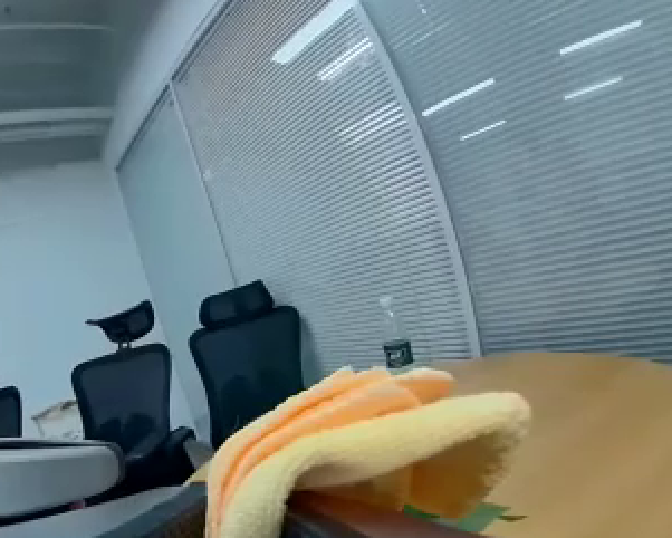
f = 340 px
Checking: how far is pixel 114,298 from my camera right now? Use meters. 2.280 m
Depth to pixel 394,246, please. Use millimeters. 1186 mm
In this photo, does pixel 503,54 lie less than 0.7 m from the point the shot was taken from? No
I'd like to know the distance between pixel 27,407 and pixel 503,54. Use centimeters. 312.0 cm
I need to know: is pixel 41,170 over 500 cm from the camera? No
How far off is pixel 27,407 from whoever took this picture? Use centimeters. 160.0 cm
